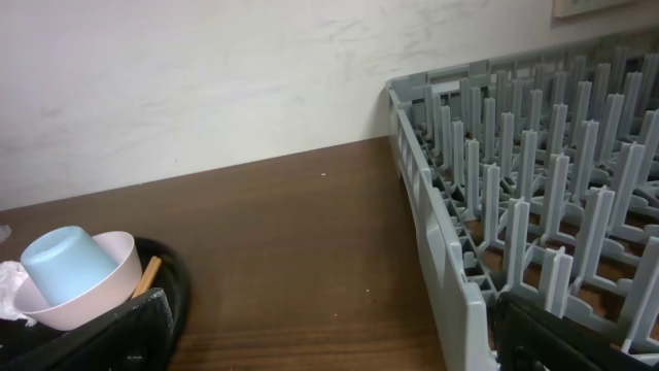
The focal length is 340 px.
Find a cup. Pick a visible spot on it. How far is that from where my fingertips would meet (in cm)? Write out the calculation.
Where the fingertips would meet: pixel (325, 307), depth ≈ 9.5 cm
Cup: pixel (67, 263), depth ≈ 32.0 cm
Ahead = object depth − fingertip depth = 32.0 − 9.5 = 22.5 cm
Right of the fingertips ≈ -25.0 cm
Down from the fingertips ≈ 4.2 cm
Straight-line distance = √(ahead² + right² + down²) = √(22.5² + (-25.0)² + 4.2²) = 33.9 cm
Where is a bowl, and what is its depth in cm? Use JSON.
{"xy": [65, 315], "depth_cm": 31.5}
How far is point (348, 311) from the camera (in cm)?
29.8
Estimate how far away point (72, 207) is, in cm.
64.7
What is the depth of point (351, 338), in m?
0.274
